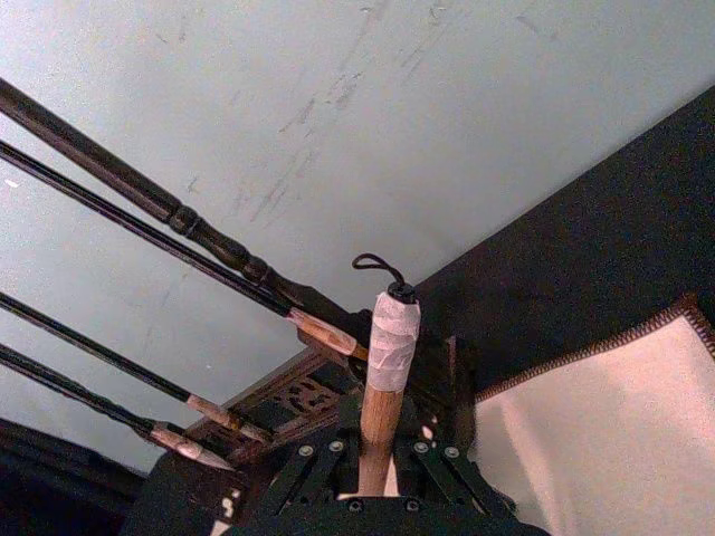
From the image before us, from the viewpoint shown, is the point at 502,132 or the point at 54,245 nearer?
the point at 502,132

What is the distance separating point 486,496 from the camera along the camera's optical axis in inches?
4.46

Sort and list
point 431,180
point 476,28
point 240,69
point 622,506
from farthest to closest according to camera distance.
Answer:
point 431,180 → point 240,69 → point 476,28 → point 622,506

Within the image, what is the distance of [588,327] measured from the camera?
24.0cm

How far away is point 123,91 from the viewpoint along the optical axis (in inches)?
13.30

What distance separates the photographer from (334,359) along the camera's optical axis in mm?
238

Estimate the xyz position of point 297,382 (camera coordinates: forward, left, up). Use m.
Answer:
(0.279, 0.036, -0.072)

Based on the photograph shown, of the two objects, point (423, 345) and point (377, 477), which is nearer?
point (377, 477)

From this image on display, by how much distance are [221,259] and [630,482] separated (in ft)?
0.66

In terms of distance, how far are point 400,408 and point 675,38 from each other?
10.82 inches

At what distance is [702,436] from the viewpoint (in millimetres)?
170

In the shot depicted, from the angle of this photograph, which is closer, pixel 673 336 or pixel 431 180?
pixel 673 336

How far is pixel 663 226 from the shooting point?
23.9 centimetres

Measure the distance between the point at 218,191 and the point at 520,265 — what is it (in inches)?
10.26

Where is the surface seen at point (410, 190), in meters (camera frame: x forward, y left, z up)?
(0.358, -0.045, 0.063)

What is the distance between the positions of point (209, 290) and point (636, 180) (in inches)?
16.25

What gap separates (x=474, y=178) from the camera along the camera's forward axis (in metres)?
0.34

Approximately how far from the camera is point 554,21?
26.0 centimetres

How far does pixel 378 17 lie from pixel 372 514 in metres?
0.28

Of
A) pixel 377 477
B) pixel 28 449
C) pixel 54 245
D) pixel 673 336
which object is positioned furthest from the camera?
pixel 28 449

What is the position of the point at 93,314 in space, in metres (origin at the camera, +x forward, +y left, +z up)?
(0.563, 0.337, -0.059)

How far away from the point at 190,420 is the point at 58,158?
497 mm

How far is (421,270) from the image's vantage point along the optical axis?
0.41 m
